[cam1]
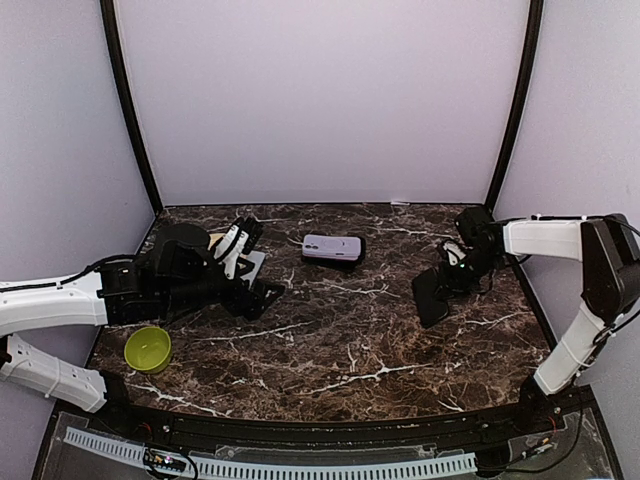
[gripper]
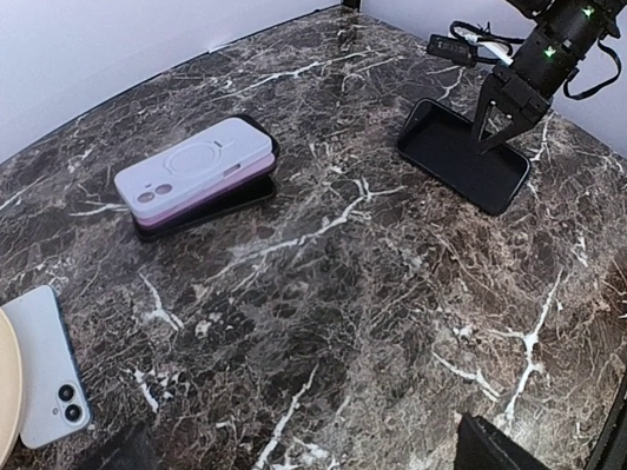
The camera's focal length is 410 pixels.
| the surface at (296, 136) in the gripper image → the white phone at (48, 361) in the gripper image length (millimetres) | 358 |
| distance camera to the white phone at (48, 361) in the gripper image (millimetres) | 279 |
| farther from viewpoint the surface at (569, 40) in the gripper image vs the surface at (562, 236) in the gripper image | surface at (562, 236) in the gripper image |
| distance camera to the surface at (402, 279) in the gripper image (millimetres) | 360 |
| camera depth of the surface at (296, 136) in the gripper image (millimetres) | 471 |
